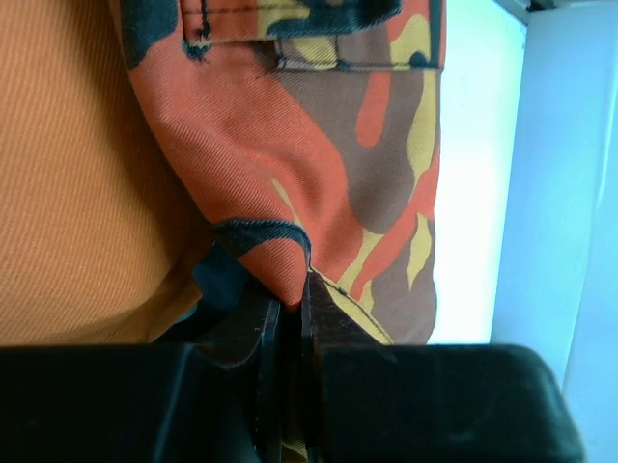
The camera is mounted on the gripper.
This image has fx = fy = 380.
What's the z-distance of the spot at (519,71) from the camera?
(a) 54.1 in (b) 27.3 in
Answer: (b)
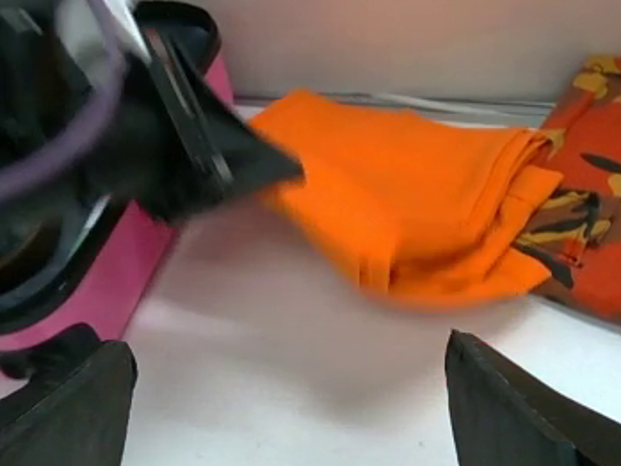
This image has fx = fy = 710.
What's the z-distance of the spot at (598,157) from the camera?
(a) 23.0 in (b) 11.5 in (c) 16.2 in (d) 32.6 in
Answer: (a)
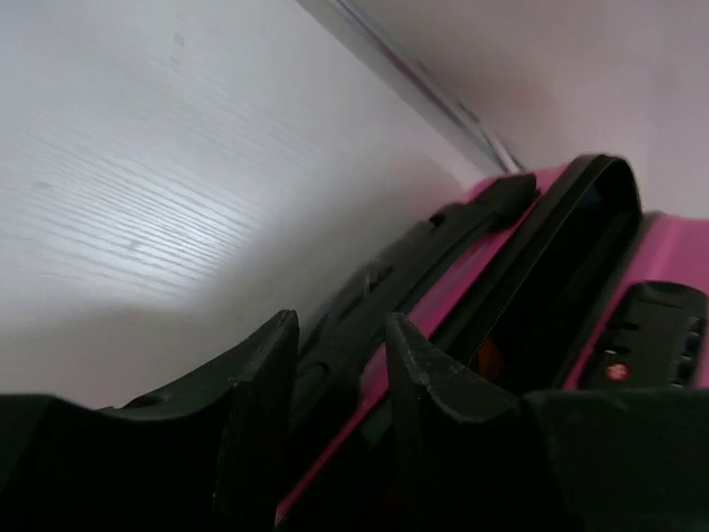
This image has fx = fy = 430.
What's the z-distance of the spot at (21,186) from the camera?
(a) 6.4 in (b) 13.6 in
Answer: (a)
